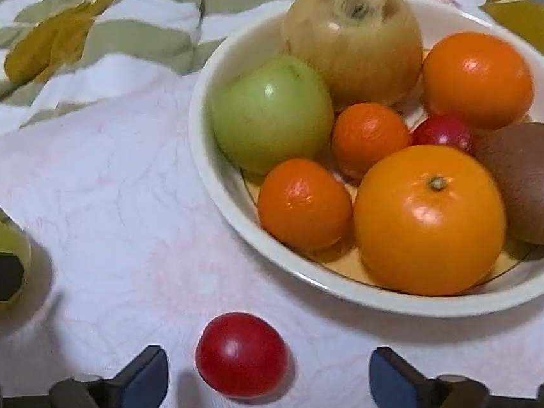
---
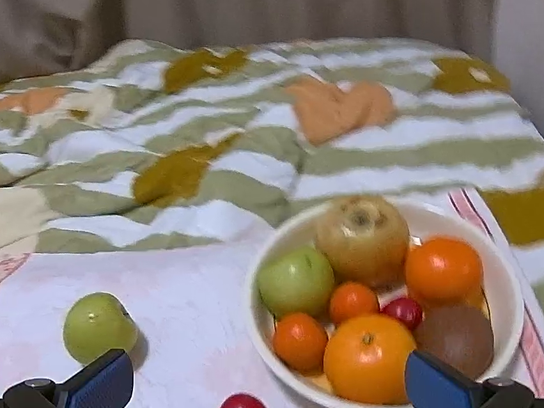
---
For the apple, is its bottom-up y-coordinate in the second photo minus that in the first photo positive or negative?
Negative
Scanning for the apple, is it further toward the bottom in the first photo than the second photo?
No
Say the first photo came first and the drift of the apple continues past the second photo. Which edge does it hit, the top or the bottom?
The bottom
